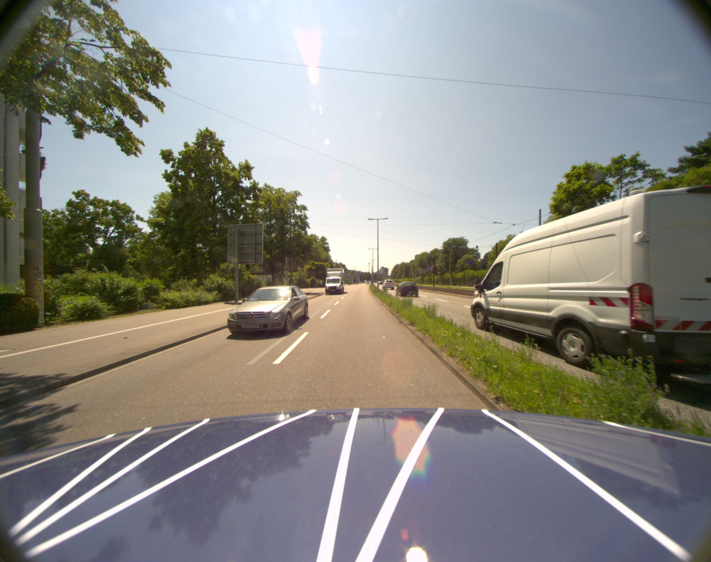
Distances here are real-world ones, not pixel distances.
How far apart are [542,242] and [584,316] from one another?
5.72 ft

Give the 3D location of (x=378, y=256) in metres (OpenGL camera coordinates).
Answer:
(2.54, 3.14, -28.81)

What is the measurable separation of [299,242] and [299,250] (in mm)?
2535

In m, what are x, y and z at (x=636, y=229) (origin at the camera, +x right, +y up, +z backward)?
(3.73, 0.72, -3.32)

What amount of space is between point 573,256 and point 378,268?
24639 mm

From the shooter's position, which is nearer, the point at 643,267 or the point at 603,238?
the point at 643,267

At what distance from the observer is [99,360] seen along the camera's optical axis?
17.5 feet

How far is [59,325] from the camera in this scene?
898cm

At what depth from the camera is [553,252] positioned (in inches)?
187

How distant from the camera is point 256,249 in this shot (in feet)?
60.3

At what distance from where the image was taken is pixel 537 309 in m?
5.07

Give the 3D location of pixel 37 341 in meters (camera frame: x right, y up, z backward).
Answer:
(-8.59, -1.54, -6.71)

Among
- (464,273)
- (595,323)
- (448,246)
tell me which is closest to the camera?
(595,323)

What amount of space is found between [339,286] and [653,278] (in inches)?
1098

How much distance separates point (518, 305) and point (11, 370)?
1027 centimetres

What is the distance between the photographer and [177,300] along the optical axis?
13.3 meters

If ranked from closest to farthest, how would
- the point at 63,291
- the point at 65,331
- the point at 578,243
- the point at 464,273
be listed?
1. the point at 578,243
2. the point at 65,331
3. the point at 63,291
4. the point at 464,273

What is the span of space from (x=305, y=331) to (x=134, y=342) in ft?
15.2

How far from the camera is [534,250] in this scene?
532 centimetres

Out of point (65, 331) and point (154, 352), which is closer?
point (154, 352)

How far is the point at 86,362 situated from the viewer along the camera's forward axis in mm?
5195

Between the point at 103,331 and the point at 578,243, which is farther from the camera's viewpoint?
the point at 103,331

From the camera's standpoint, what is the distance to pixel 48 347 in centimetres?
617
